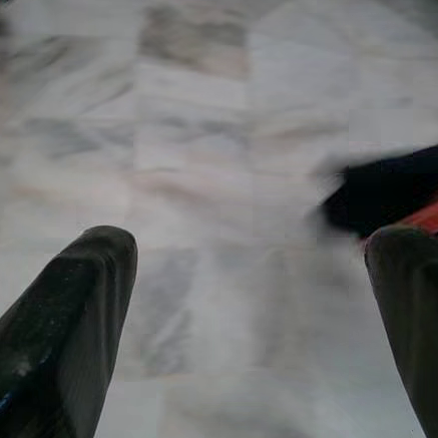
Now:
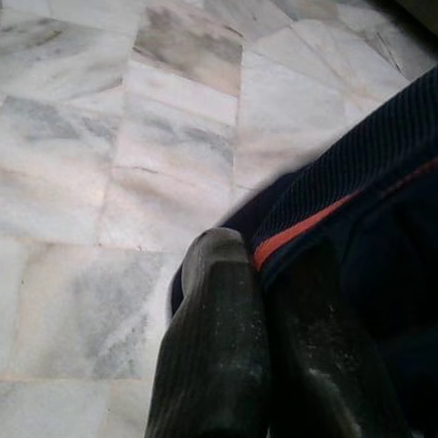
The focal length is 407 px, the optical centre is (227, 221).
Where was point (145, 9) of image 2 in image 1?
[144, 8]
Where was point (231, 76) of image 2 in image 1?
[238, 61]
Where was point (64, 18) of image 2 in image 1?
[68, 33]
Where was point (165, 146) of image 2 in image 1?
[183, 143]
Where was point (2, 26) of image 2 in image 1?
[11, 53]
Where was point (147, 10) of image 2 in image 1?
[146, 9]
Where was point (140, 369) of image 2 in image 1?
[190, 363]
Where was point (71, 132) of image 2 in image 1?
[92, 144]
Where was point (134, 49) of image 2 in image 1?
[140, 51]
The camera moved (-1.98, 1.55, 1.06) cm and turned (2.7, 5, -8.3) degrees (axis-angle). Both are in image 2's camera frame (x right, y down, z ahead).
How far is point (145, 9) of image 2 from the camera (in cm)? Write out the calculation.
Match in image 1: (144, 8)
Lens distortion: small
With the camera's turn undone = (144, 8) rotated by (-2.7, -5, 8.3) degrees = (139, 16)
Disparity in y = 16 - 9 = 7 px, too small to triangulate
Estimated depth ≈ 121.3 cm
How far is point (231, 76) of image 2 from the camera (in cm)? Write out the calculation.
Match in image 1: (238, 61)
Lens distortion: small
With the camera's turn undone = (238, 61) rotated by (-2.7, -5, 8.3) degrees = (224, 83)
Disparity in x = 224 - 231 = -7 px, too small to triangulate
Estimated depth ≈ 114.9 cm
